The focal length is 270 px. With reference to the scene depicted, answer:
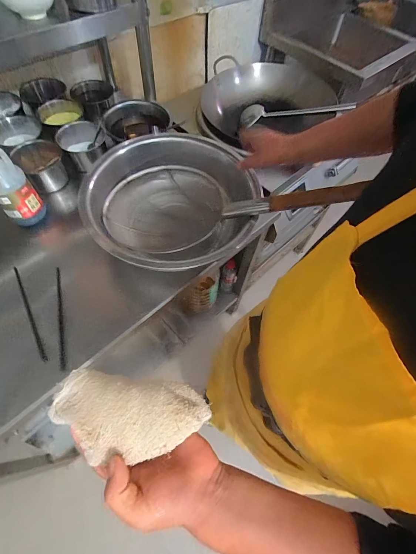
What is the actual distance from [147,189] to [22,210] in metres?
0.29

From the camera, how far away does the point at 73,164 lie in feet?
2.39

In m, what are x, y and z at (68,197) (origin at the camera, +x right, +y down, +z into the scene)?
(-0.387, -0.220, 0.747)

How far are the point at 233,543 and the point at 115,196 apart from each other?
65.7 centimetres

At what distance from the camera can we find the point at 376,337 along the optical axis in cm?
20.1

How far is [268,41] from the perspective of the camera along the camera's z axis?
1.28 meters

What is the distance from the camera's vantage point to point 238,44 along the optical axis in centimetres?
123.2

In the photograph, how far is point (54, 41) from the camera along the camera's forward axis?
23.64 inches

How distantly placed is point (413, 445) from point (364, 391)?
0.04m

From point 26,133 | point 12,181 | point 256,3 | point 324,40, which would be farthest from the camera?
point 324,40

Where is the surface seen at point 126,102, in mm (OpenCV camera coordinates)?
(-243, -524, 808)

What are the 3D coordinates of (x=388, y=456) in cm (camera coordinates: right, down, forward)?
(12.4, 12.4, 18.6)

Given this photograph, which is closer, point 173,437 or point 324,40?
point 173,437

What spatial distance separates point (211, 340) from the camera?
1141 mm

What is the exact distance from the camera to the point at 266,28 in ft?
4.07

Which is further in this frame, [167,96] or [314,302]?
[167,96]

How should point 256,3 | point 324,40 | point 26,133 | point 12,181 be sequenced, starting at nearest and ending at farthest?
point 12,181
point 26,133
point 256,3
point 324,40

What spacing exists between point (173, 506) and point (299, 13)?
1833mm

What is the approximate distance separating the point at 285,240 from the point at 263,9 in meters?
1.03

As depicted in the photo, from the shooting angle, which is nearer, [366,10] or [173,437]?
[173,437]

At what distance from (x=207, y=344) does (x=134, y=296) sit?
1.418ft

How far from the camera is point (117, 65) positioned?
911mm

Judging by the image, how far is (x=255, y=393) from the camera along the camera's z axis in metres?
0.36
